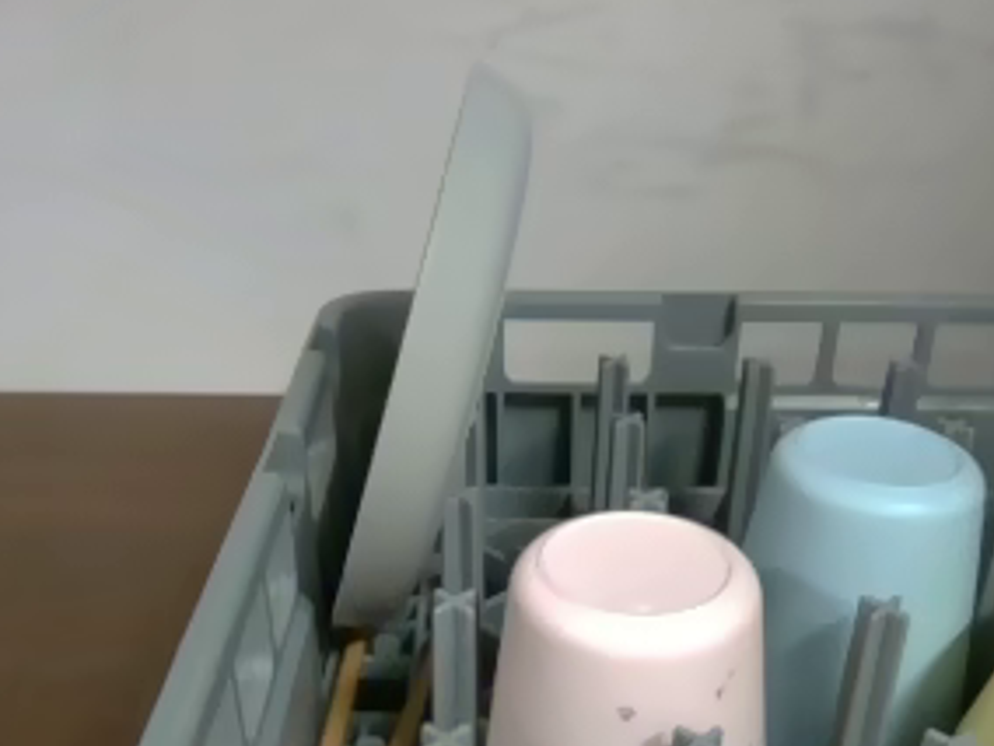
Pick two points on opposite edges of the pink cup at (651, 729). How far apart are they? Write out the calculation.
Real size ≈ 6.3 cm
Edges: (493, 721), (765, 735)
Size in the image = √((765 − 493)² + (735 − 721)²) = 272 px
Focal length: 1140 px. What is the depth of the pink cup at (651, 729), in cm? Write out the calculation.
Depth = focal length × real size / size in the image = 1140 × 6.3 / 272 = 26.4 cm
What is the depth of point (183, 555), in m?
0.48
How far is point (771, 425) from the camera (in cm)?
45.5
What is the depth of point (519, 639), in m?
0.25
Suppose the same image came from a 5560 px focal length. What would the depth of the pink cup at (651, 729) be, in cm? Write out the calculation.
Depth = focal length × real size / size in the image = 5560 × 6.3 / 272 = 128.8 cm
